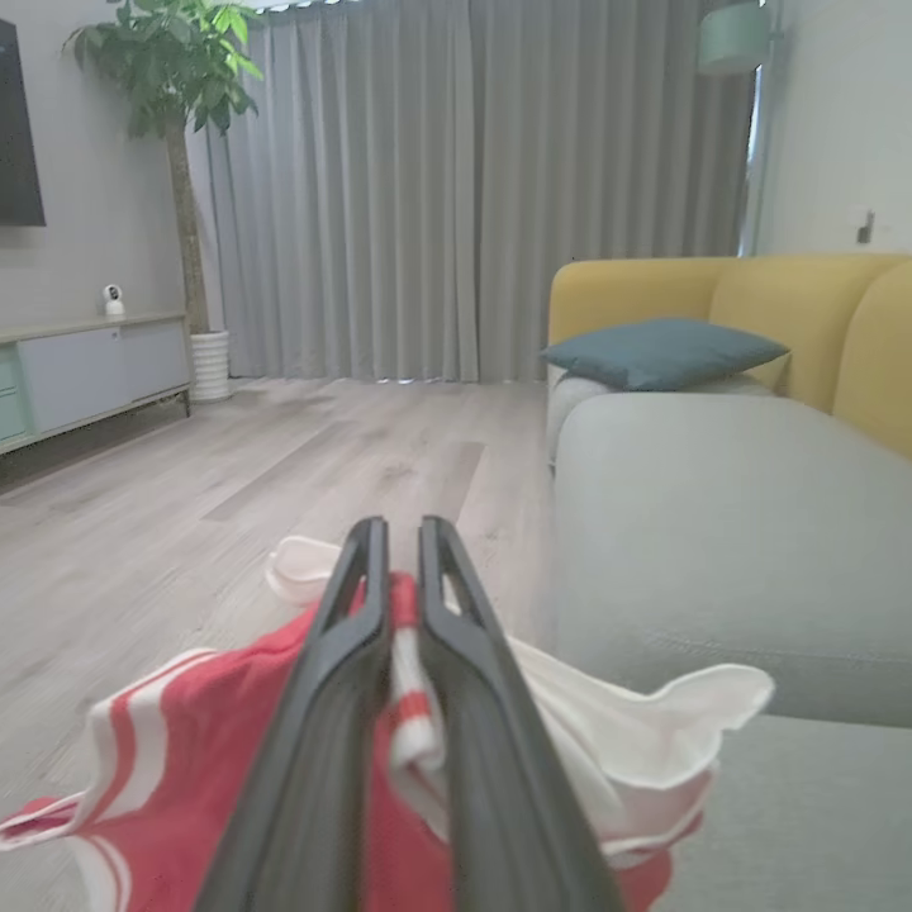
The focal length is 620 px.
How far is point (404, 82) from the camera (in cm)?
337.8
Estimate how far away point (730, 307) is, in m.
2.248
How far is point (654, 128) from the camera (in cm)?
320.7
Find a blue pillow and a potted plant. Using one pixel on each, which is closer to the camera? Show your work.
Blue pillow: at (655, 356), depth ≈ 159.6 cm
Potted plant: at (165, 52), depth ≈ 270.5 cm
Comparison: 159.6 < 270.5
Closer: blue pillow
